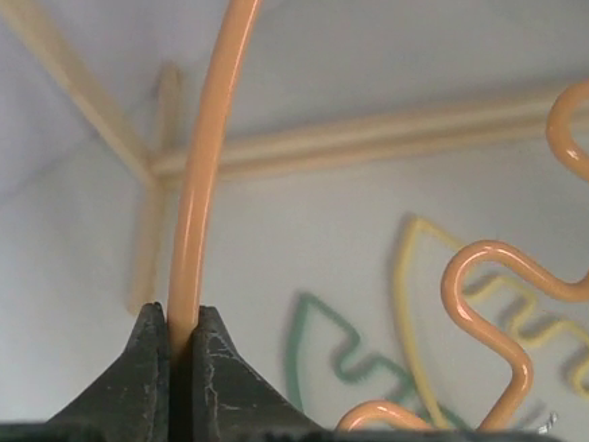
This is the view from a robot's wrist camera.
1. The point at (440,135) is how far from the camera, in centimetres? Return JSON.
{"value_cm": 49.9}
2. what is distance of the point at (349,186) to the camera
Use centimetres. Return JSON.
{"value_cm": 50.3}
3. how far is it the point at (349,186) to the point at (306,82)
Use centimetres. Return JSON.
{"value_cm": 12.6}
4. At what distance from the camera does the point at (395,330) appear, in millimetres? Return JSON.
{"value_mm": 438}
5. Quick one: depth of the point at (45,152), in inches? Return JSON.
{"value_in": 23.2}
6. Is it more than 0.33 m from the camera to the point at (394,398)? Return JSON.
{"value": true}
